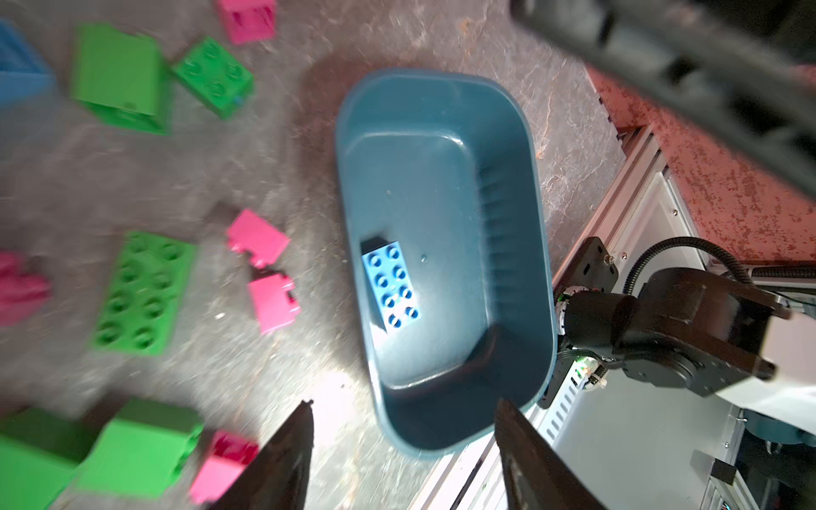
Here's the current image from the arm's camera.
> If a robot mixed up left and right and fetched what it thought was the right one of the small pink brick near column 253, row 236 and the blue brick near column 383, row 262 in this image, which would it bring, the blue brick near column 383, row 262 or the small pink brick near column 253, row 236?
the small pink brick
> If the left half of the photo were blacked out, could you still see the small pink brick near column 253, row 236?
no
